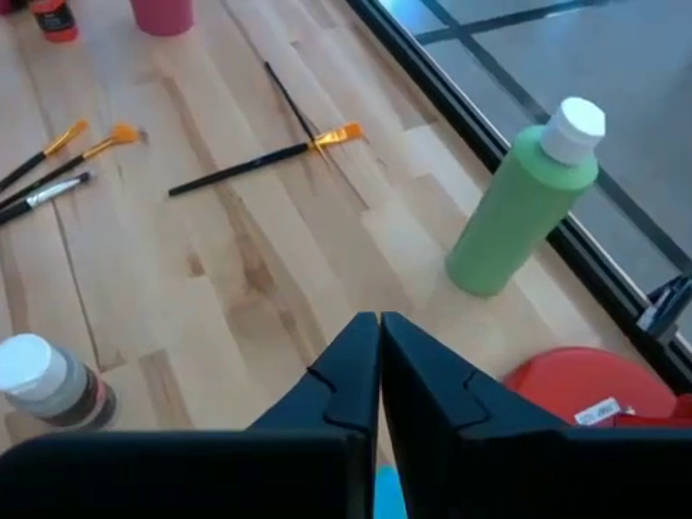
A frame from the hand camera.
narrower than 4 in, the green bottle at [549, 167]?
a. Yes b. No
a. Yes
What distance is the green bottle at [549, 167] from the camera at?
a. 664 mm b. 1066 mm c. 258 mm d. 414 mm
c. 258 mm
